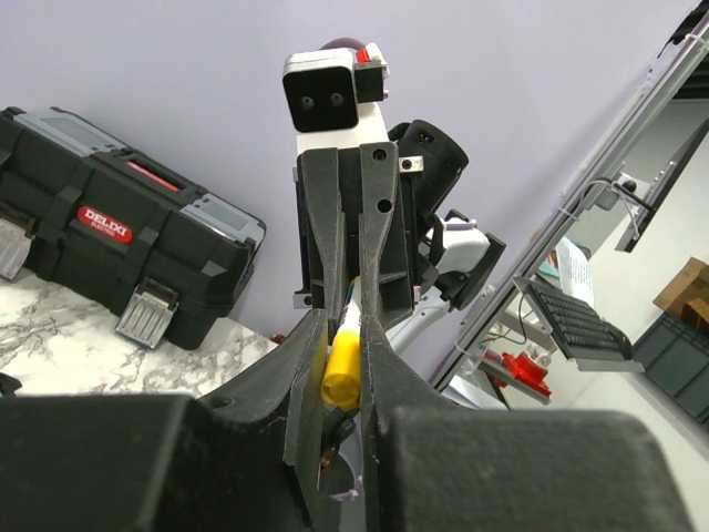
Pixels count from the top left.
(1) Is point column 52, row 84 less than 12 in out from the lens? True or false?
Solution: False.
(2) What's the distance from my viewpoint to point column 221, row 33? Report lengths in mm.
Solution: 722 mm.
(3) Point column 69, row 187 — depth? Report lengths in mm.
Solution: 607 mm.
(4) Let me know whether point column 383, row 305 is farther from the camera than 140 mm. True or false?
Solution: True.
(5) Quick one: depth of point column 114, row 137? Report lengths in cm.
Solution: 74.8 cm.
